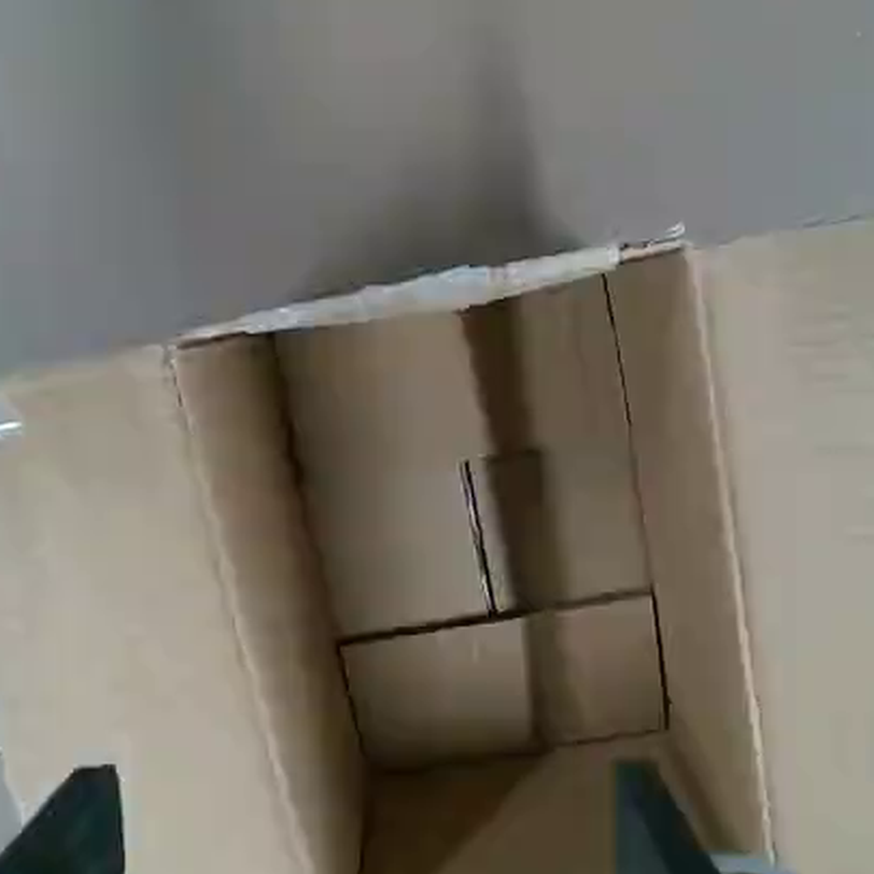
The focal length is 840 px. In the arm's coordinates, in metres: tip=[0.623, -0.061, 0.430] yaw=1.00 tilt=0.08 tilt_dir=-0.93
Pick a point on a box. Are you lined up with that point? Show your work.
Box: pixel (377, 562)
Going straight down, the gripper lands at: (427, 437)
Gap right in the image ≈ -0.035 m
Gap up in the image ≈ -0.089 m
Image right, in the arm's axes = (cos(yaw), sin(yaw)) = (cos(1.00), sin(1.00)) = (0.540, 0.841)
Image up, in the arm's axes = (-sin(yaw), cos(yaw)) = (-0.841, 0.540)
Move = gap right × image right + gap up × image up = -0.035 × (0.540, 0.841) + (-0.089) × (-0.841, 0.540) = (0.056, -0.077) m
Goal = tip + move = (0.623, -0.061) + (0.056, -0.077) = (0.679, -0.138) m
Length of the move = √(0.056² + (-0.077)²) = 0.095 m
Lined up (within 0.02 m)? 0.095 ≥ 0.02, so no
